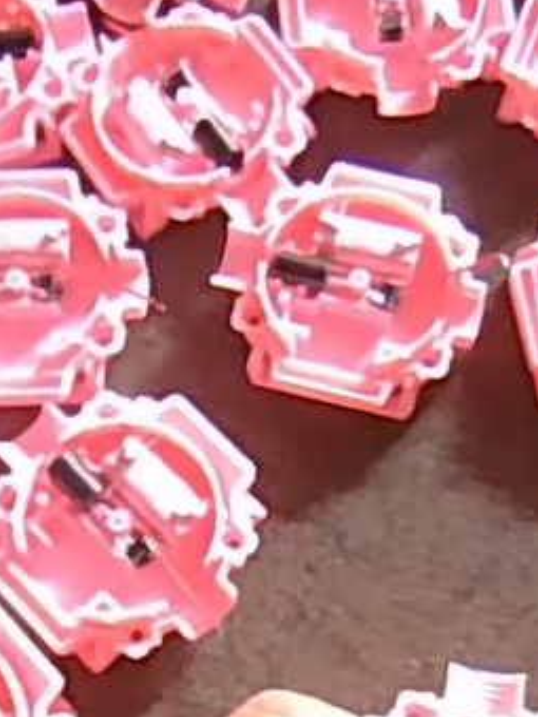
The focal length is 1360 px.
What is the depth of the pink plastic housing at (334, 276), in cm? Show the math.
Edges: (213, 283), (487, 283)
True size ≈ 5.9 cm
Size in pixels = 487 − 213 = 274 px
Distance = focal length × true size ÷ size in pixels = 1360 × 5.9 ÷ 274 = 29.3 cm
